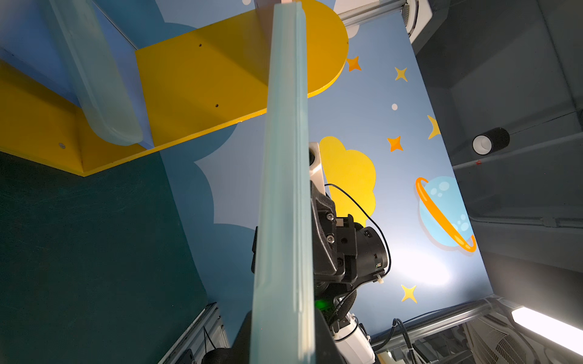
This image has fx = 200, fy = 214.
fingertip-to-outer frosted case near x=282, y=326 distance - 2.8 cm
